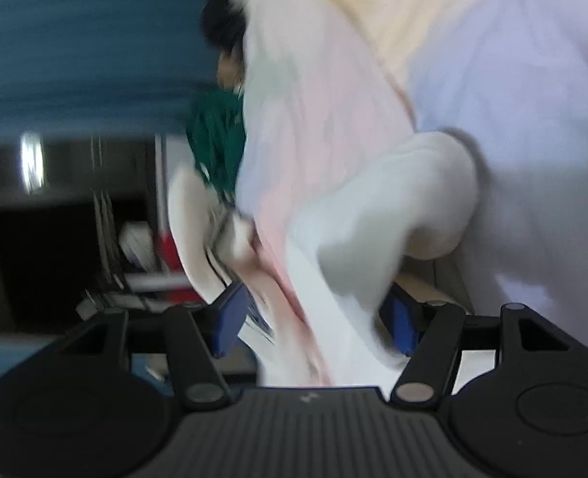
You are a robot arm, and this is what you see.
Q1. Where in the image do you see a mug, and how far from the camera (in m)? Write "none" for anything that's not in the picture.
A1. none

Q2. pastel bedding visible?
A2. yep

